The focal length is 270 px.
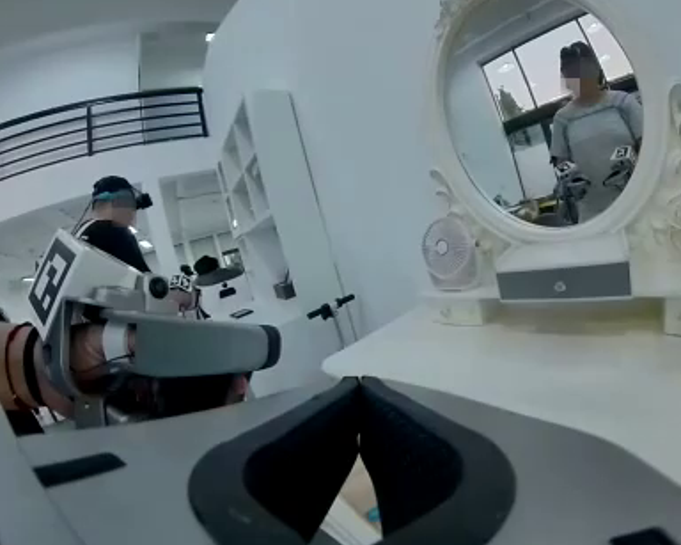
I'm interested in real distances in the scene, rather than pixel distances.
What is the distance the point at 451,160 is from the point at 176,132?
12.634ft

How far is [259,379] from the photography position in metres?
1.203

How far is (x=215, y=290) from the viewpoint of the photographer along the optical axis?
2401mm

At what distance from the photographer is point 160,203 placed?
2.850m

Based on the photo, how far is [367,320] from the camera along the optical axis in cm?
126.9

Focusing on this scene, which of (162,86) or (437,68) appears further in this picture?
(162,86)

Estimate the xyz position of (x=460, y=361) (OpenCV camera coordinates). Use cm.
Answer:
(24.0, 18.4, 50.7)

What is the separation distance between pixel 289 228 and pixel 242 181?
58.0 centimetres

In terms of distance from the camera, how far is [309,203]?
1313 mm

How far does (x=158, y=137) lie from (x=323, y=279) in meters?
3.407

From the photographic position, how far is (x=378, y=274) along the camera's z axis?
1.110 metres

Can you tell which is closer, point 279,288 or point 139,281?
point 139,281

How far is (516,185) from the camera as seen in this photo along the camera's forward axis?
22.03 inches

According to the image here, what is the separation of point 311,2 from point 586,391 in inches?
64.99

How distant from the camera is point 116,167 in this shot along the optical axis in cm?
261.3

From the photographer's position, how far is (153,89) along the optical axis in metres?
2.897

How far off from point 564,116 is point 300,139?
1.171 m

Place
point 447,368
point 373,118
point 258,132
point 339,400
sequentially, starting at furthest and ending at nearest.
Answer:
point 258,132 → point 373,118 → point 447,368 → point 339,400

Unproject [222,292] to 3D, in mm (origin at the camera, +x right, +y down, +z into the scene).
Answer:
(-1102, 193, 2426)

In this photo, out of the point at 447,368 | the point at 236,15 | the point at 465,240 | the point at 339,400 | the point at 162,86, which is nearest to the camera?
the point at 339,400

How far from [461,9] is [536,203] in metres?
0.518

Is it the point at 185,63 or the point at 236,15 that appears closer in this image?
the point at 236,15

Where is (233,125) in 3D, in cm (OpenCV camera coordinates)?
(-63.4, -83.8, 136.7)
